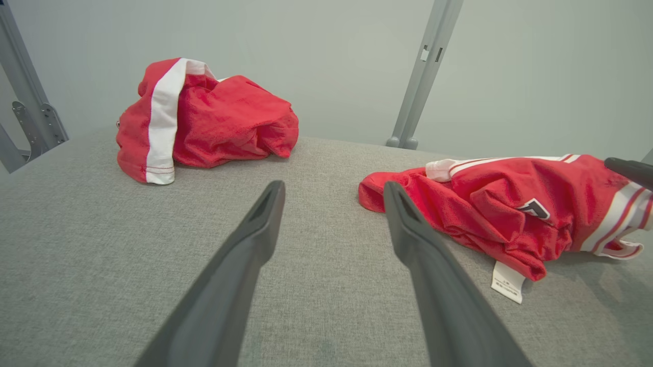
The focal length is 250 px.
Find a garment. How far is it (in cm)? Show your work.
Location: (202, 121)
Edge pixels: (118, 132), (278, 97)
Span in the image = sqrt((278 - 118)^2 + (132 - 97)^2) = 164 px
True span: about 17.7 cm
Distance from the camera = focal length * true span / span in the image = 250 * 17.7 / 164 = 27.0 cm
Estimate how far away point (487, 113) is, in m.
0.732
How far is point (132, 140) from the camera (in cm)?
24.9
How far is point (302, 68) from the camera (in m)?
0.631
